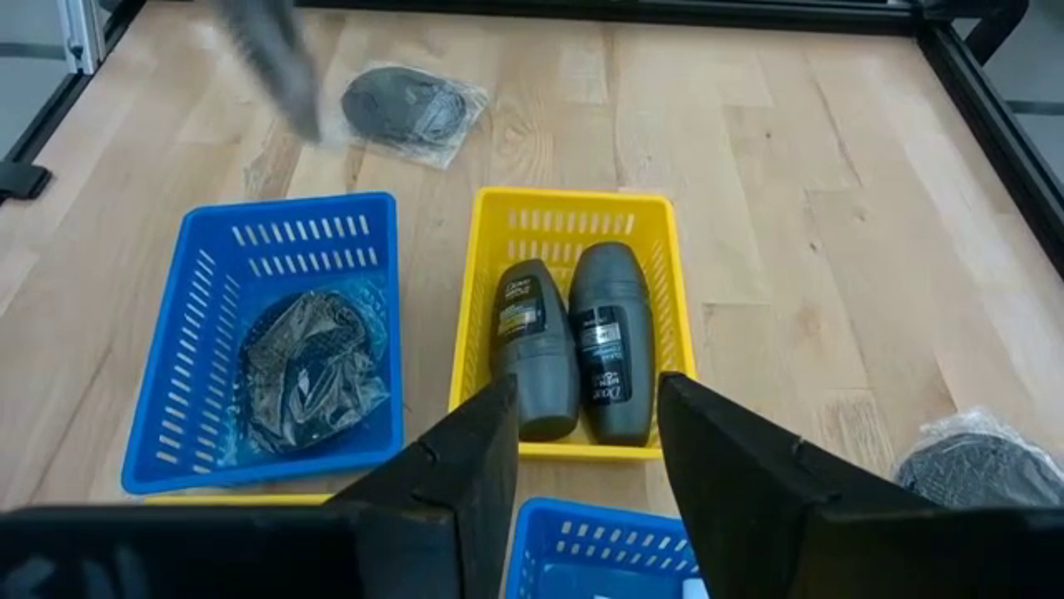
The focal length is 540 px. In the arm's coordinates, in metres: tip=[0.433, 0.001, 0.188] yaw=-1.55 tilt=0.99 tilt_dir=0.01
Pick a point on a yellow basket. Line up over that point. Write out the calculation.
Yellow basket: at (534, 223)
Where the gripper would land: (550, 564)
Gap right in the image: about -0.009 m
Gap up in the image: about 0.178 m
Image right, in the arm's axes = (cos(yaw), sin(yaw)) = (cos(-1.55), sin(-1.55)) = (0.021, -1.000)
Image up, in the arm's axes = (-sin(yaw), cos(yaw)) = (1.000, 0.021)
Move = gap right * image right + gap up * image up = -0.009 * (0.021, -1.000) + 0.178 * (1.000, 0.021) = (0.178, 0.013) m
Target = tip + move = (0.433, 0.001) + (0.178, 0.013) = (0.611, 0.014) m
Length of the move = sqrt(0.178^2 + 0.013^2) = 0.178 m
Already lined up (within 0.02 m)? 0.178 >= 0.02, so no
